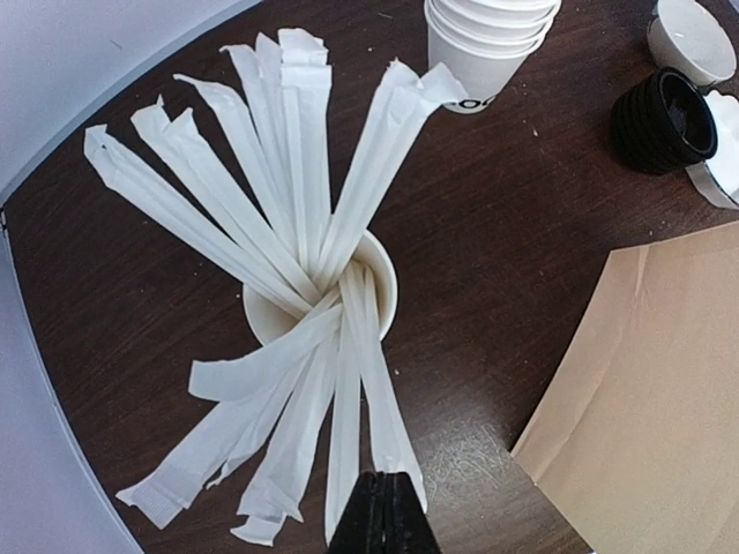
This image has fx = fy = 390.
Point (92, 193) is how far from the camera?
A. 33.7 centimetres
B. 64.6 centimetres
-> A
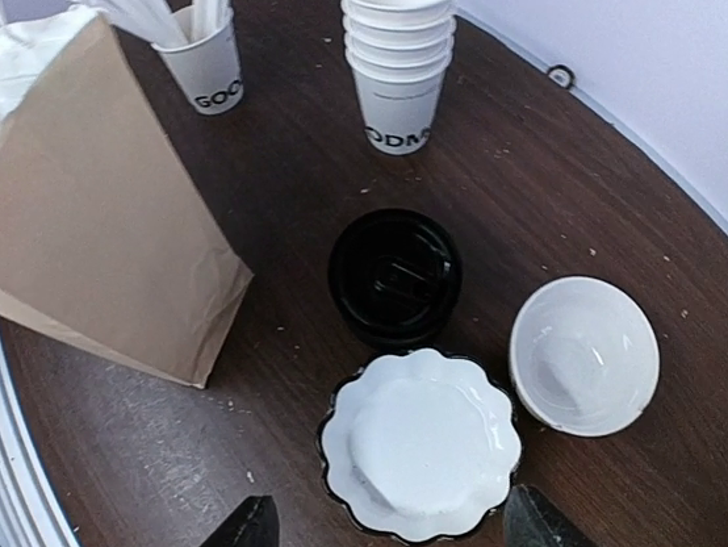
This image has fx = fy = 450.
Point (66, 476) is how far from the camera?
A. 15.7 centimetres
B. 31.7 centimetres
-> B
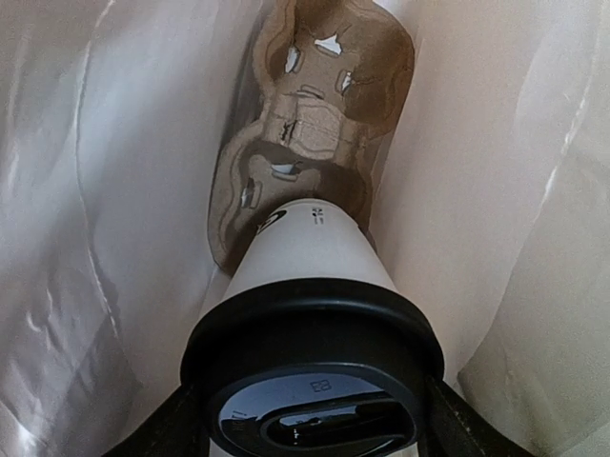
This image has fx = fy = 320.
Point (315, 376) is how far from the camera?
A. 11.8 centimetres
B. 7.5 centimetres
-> B
